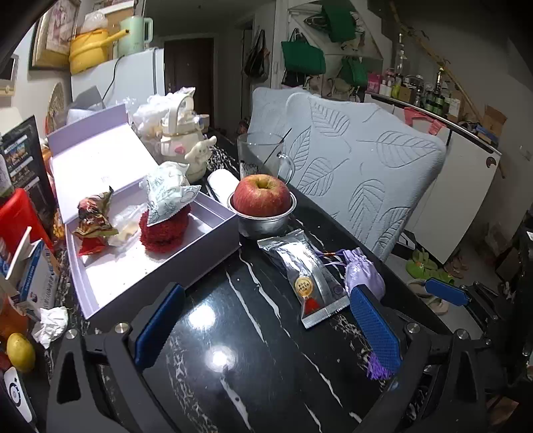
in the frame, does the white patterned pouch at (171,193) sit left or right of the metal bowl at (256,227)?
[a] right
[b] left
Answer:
b
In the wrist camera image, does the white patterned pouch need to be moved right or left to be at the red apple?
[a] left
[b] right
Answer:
b
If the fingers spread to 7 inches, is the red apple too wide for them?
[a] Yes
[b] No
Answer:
b
